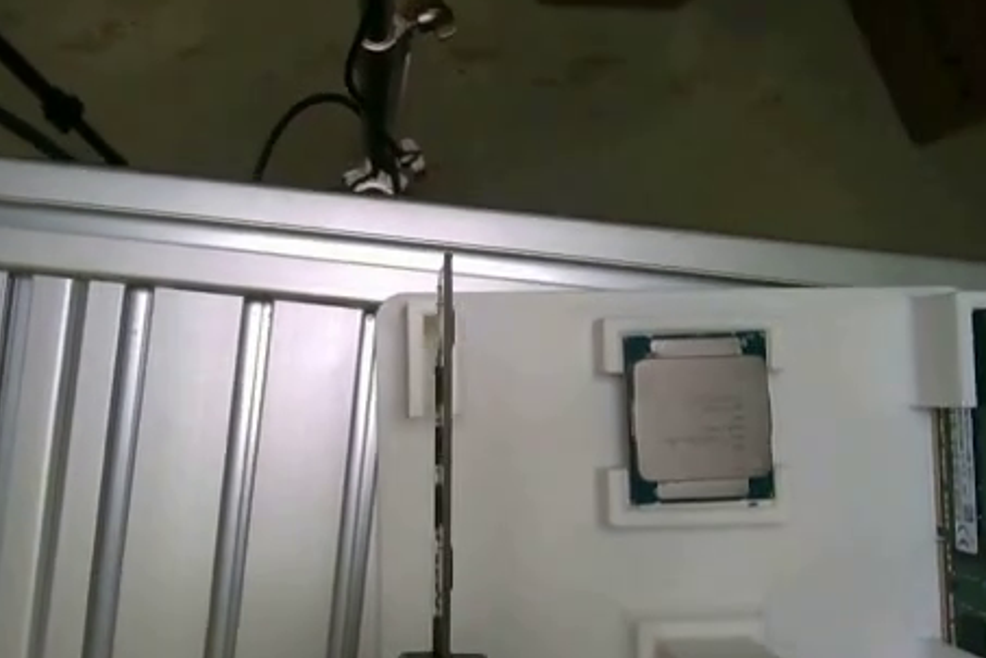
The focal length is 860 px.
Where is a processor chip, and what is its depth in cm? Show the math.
Position in the image: (695, 386)
Endpoints: (695, 335), (703, 501)
Size in pixels = sqrt((703 - 695)^2 + (501 - 335)^2) = 166 px
Actual size ≈ 5.1 cm
Depth = focal length * actual size / size in pixels = 860 * 5.1 / 166 = 26.4 cm
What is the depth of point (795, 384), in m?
0.28
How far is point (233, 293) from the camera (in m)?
0.28
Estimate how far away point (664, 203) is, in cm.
114.1
